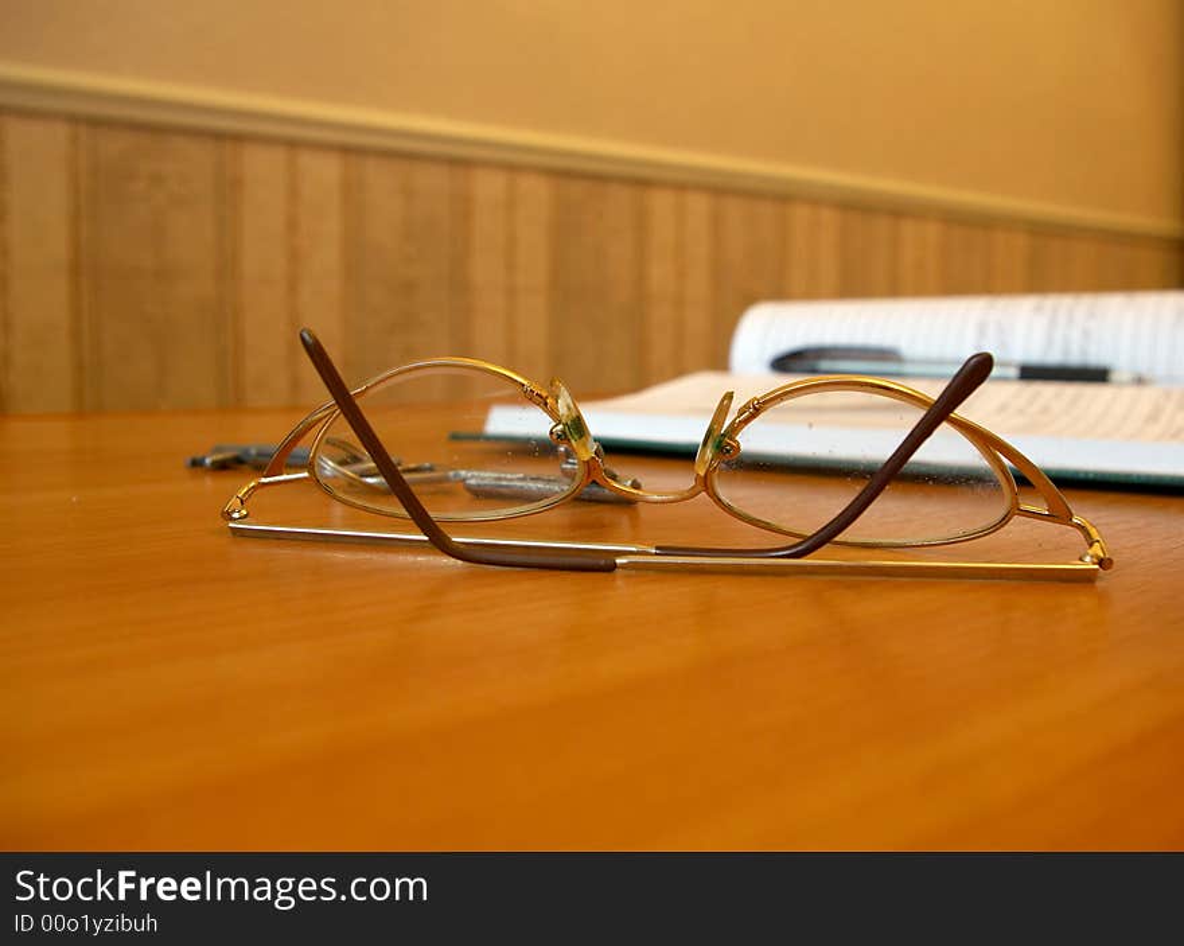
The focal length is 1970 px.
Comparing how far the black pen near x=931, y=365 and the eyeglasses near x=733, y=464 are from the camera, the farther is the black pen.
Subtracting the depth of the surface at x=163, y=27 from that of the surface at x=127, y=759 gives -585mm.
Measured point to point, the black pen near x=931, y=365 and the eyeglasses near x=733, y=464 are 282mm apart.
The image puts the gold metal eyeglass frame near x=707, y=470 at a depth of 314mm.
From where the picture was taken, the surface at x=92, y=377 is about 827mm away.
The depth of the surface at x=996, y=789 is 215mm.
